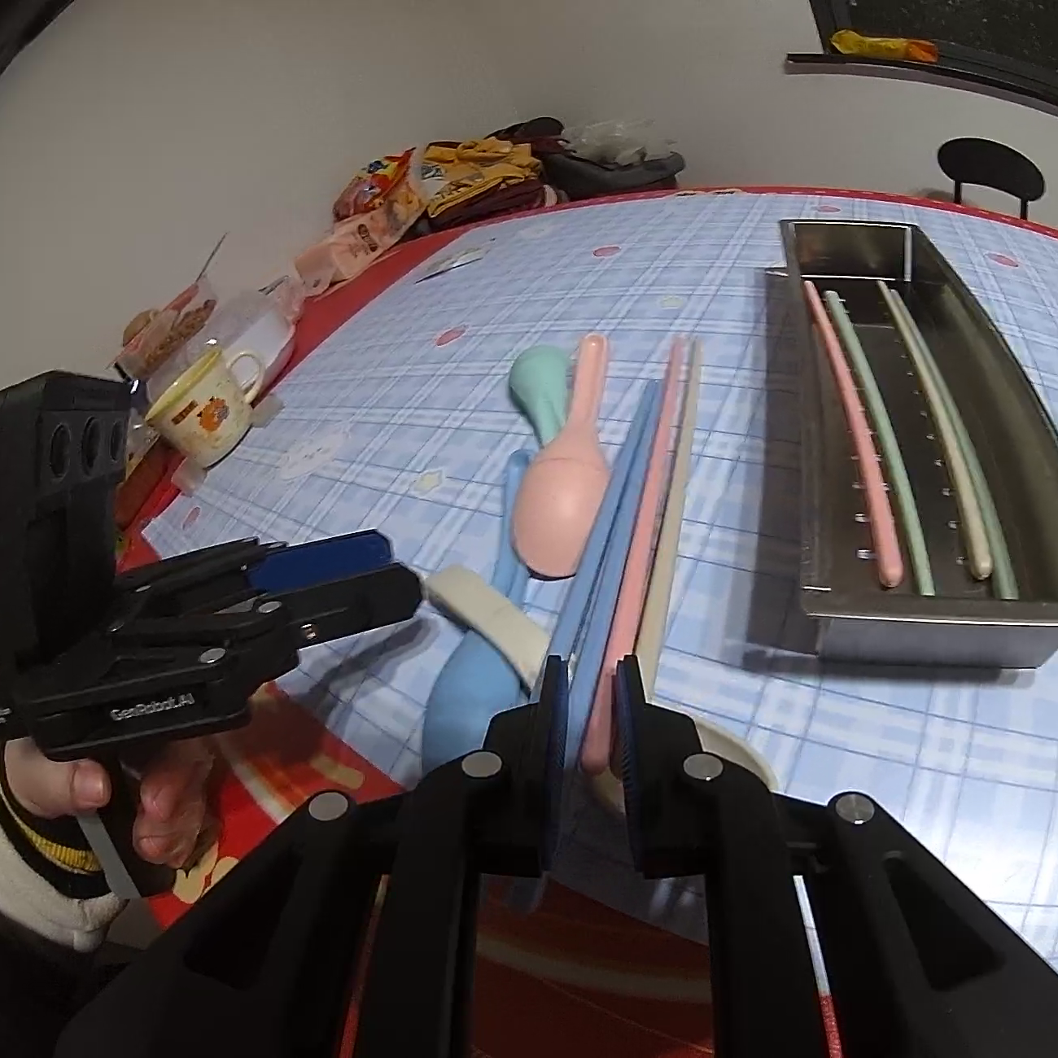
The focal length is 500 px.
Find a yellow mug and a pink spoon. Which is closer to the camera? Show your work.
Yellow mug: pixel (205, 409), depth ≈ 34.0 cm
Pink spoon: pixel (566, 479), depth ≈ 18.9 cm
Compare the depths: 18.9 < 34.0
Closer: pink spoon
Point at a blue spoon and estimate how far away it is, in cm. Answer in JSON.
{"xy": [476, 684], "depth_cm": 14.8}
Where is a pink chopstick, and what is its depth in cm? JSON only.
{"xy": [598, 740], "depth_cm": 12.6}
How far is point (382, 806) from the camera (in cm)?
7.5
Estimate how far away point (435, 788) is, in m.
0.074
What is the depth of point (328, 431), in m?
0.328
